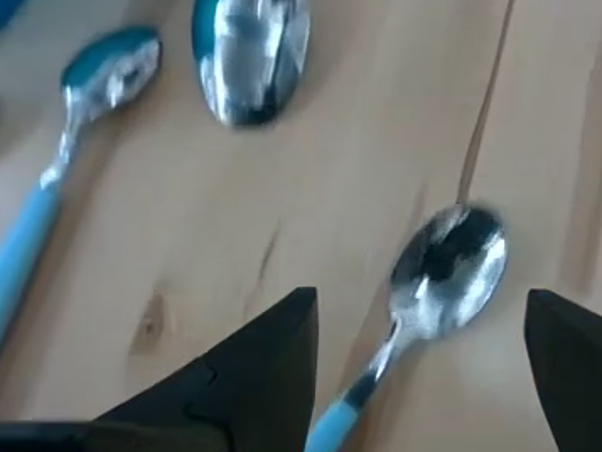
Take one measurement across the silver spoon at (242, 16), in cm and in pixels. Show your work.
Physical size ≈ 4.0 cm
Opposite edges: (193, 16), (309, 16)
Size in the image = 309 - 193 = 116 px
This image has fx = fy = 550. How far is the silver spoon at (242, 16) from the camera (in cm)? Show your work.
Distance from the camera = focal length · physical size / size in the image = 550 · 4.0 / 116 = 19.0 cm
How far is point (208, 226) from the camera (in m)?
0.176
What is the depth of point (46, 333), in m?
0.167
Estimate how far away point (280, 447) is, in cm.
7.7
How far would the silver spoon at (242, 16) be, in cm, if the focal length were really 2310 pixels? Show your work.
Distance from the camera = focal length · physical size / size in the image = 2310 · 4.0 / 116 = 79.7 cm
